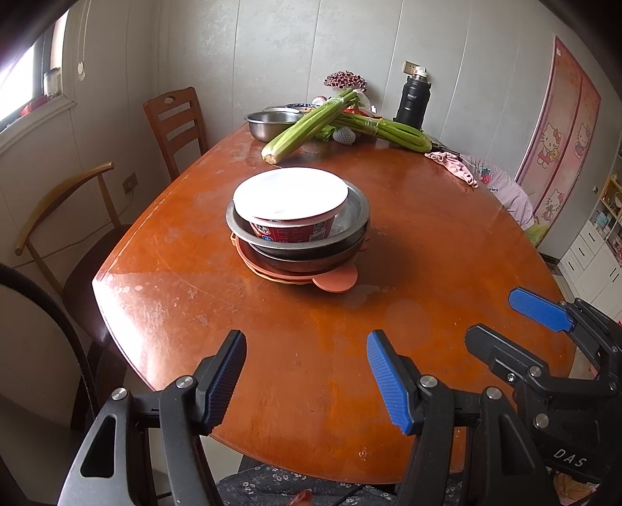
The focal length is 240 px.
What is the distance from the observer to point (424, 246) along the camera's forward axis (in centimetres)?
32.2

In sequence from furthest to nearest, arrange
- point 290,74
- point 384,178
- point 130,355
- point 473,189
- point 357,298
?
1. point 290,74
2. point 473,189
3. point 384,178
4. point 357,298
5. point 130,355

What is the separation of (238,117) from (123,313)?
4.103 feet

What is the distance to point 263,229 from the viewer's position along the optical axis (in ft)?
0.626

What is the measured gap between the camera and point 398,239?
323 millimetres

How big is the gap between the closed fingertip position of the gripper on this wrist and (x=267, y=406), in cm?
8.5

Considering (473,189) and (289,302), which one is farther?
(473,189)

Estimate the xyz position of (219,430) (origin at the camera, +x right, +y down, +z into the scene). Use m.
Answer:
(-0.068, 0.122, 0.146)

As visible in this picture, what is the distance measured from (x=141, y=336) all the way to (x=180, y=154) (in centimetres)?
133.8

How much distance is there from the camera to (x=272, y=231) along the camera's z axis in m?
0.190

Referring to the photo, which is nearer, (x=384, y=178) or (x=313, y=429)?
(x=313, y=429)

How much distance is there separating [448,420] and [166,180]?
1646 millimetres

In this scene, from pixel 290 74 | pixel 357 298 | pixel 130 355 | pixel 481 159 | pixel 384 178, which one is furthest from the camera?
pixel 481 159

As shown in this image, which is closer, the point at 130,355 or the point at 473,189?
the point at 130,355

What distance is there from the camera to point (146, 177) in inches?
40.97

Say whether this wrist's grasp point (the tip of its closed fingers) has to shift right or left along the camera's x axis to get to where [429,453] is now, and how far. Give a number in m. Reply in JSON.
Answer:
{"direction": "right", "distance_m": 0.033}

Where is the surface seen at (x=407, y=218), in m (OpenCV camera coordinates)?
(0.164, -0.089, 0.366)

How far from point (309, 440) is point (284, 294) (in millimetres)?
141

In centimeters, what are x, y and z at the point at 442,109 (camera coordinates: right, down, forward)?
(75.4, -91.2, 94.5)

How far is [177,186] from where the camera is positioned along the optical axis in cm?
37.3

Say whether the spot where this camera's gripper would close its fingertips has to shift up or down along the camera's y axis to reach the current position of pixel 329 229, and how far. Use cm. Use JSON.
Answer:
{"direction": "up", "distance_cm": 7.2}

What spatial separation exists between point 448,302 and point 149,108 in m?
1.162

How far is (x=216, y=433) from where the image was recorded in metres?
0.144

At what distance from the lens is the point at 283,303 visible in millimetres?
234

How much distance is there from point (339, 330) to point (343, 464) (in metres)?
0.123

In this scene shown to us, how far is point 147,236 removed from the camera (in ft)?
0.910

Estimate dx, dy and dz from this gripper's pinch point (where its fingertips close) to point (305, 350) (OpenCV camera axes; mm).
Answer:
(-2, 34, 72)
